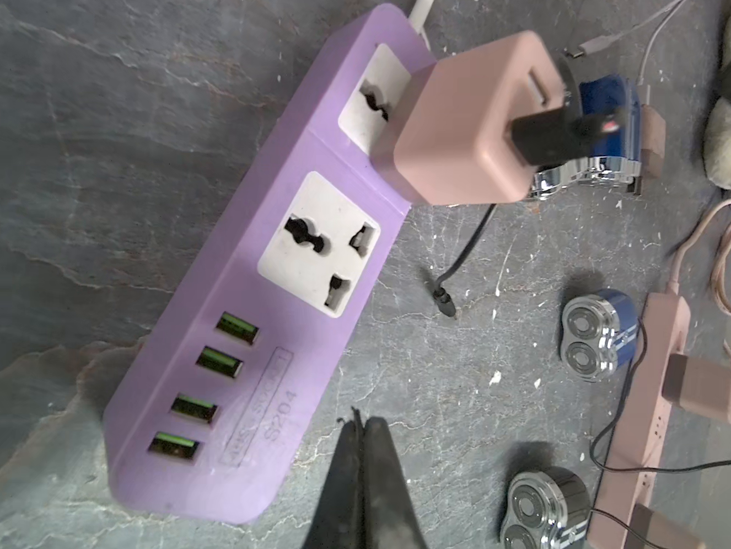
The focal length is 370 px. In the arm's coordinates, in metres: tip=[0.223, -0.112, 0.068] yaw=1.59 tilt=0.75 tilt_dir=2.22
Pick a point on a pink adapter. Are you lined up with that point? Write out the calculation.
Pink adapter: at (460, 129)
Spot straight below the gripper: (311, 402)
Error right in the image: about 0.021 m
Error up in the image: about 0.076 m
Image right, in the arm's axes = (cos(yaw), sin(yaw)) = (cos(1.59), sin(1.59)) = (-0.019, 1.000)
Image up, in the arm's axes = (-sin(yaw), cos(yaw)) = (-1.000, -0.019)
Move = error right * image right + error up * image up = 0.021 * (-0.019, 1.000) + 0.076 * (-1.000, -0.019) = (-0.076, 0.020) m
Target = tip + move = (0.223, -0.112) + (-0.076, 0.020) = (0.147, -0.092) m
Length of the move = sqrt((-0.076)^2 + 0.020^2) = 0.079 m
Lined up (within 0.02 m)? 0.079 >= 0.02, so no
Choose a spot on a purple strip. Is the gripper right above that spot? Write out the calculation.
Purple strip: at (236, 378)
Spot straight below the gripper: (311, 402)
Error right in the image: about -0.023 m
Error up in the image: about 0.013 m
Image right, in the arm's axes = (cos(yaw), sin(yaw)) = (cos(1.59), sin(1.59)) = (-0.019, 1.000)
Image up, in the arm's axes = (-sin(yaw), cos(yaw)) = (-1.000, -0.019)
Move = error right * image right + error up * image up = -0.023 * (-0.019, 1.000) + 0.013 * (-1.000, -0.019) = (-0.013, -0.023) m
Target = tip + move = (0.223, -0.112) + (-0.013, -0.023) = (0.210, -0.135) m
Length of the move = sqrt((-0.013)^2 + (-0.023)^2) = 0.026 m
Lined up (within 0.02 m)? 0.026 >= 0.02, so no
